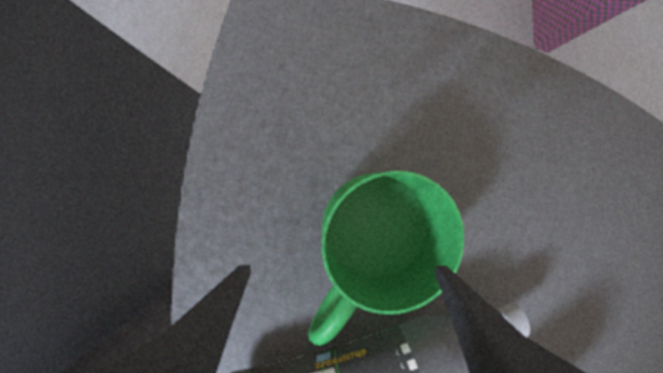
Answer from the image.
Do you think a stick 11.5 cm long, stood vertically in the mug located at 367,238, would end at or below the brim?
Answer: no
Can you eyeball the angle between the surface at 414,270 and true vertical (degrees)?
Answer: 1
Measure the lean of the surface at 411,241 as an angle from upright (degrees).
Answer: 90
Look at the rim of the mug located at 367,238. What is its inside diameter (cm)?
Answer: 7.0
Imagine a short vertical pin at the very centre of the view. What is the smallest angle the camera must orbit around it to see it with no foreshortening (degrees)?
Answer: 88
